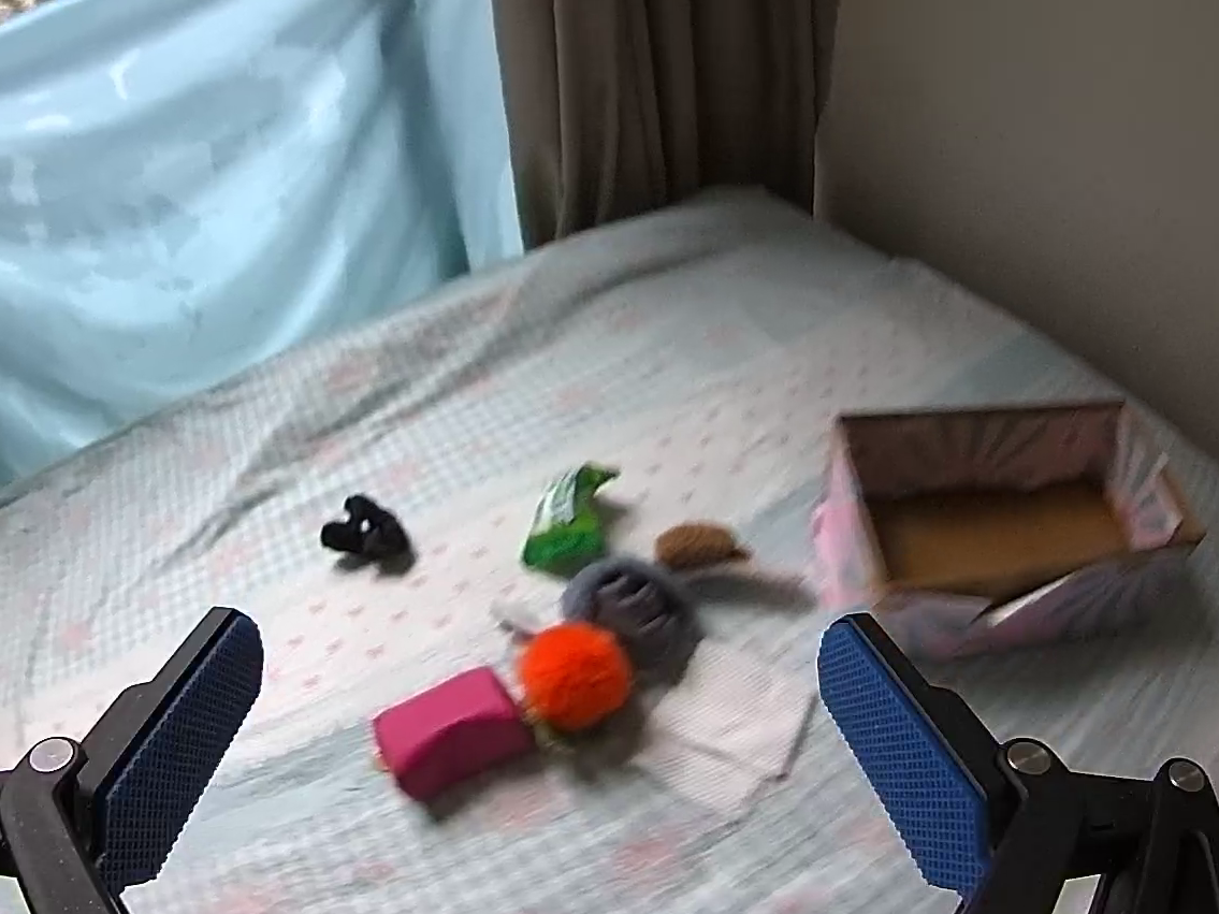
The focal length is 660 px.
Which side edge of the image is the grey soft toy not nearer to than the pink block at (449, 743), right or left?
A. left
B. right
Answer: A
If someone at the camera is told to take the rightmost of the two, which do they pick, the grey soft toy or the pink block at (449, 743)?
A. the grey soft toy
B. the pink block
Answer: A
